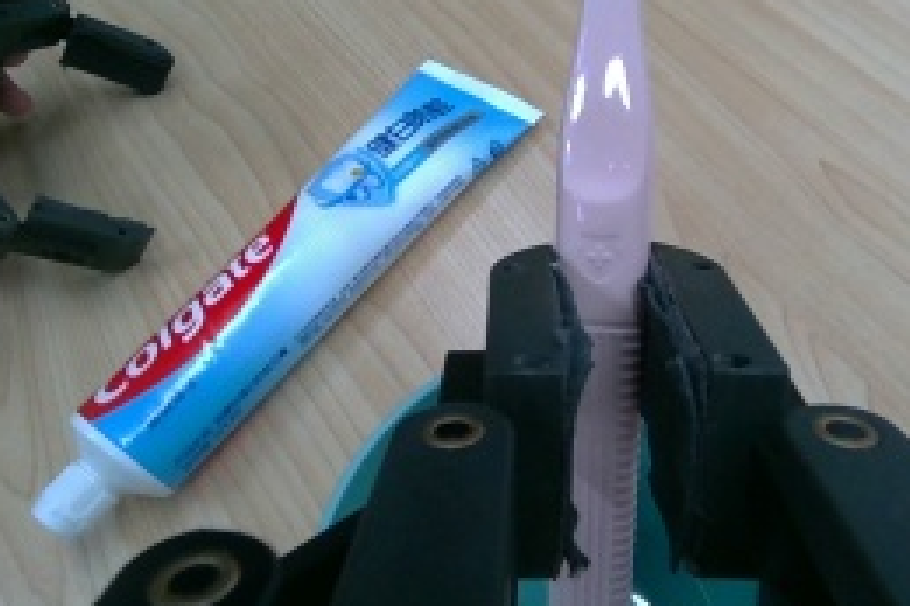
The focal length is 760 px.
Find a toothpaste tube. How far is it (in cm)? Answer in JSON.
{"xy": [229, 345], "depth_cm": 23.3}
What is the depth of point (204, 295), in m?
0.24
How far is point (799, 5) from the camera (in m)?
0.32
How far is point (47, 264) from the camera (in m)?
0.30
